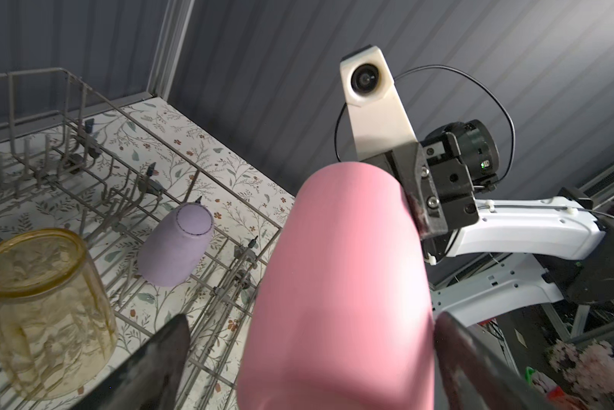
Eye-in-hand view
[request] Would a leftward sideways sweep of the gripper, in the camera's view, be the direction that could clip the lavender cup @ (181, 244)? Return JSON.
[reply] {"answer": "yes"}
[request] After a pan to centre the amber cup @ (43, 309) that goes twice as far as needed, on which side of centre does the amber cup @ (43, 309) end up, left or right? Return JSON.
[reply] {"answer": "right"}
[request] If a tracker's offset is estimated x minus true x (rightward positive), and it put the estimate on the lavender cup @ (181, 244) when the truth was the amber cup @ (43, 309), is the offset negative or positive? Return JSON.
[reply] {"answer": "positive"}
